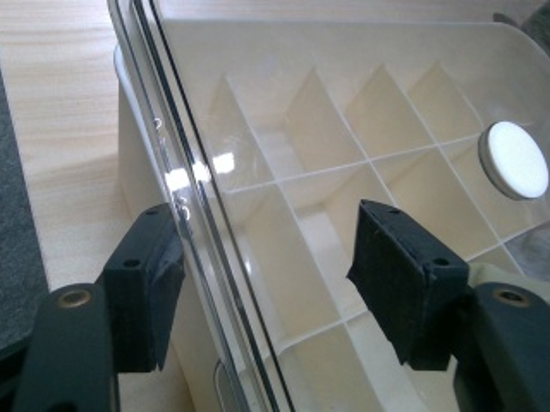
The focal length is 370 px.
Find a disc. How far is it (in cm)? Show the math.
Location: (514, 158)
Endpoints: (490, 127), (537, 198)
Span in pixels = sqrt((537 - 490)^2 + (198 - 127)^2) = 85 px
Physical span: about 3.6 cm
Depth = focal length * physical span / span in pixels = 370 * 3.6 / 85 = 15.7 cm
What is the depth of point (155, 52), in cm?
10.6
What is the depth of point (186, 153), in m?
0.108
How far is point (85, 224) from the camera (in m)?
0.179
